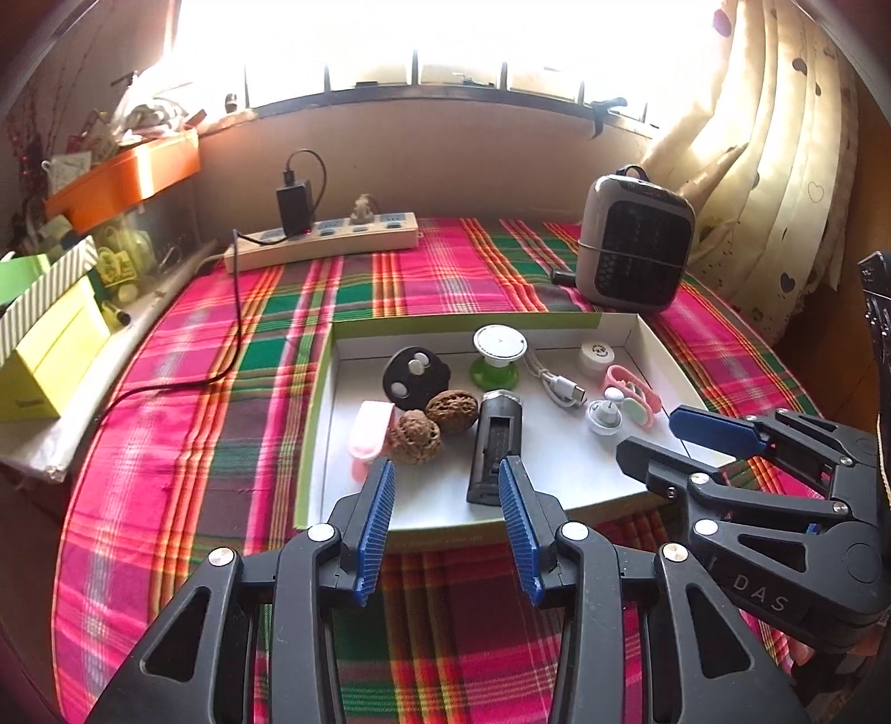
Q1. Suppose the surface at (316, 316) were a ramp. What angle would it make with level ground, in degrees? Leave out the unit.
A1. 0

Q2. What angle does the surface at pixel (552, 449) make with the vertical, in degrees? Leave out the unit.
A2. 89

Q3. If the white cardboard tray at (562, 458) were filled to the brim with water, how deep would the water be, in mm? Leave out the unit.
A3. 34

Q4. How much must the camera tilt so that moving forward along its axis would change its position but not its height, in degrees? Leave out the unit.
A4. 42

